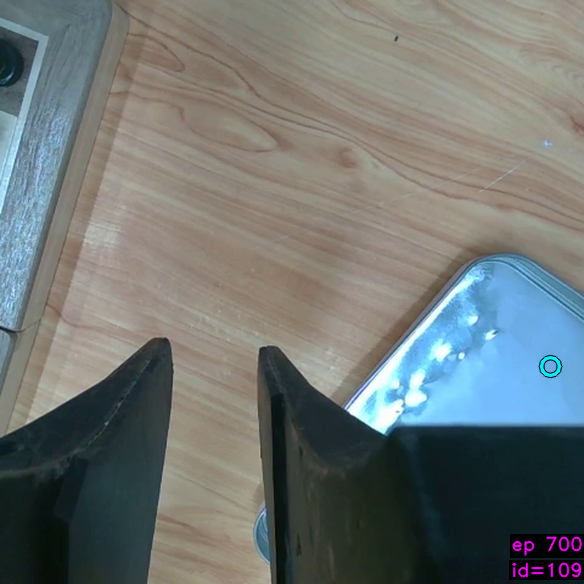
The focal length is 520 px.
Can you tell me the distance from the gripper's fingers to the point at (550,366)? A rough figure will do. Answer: 7 in
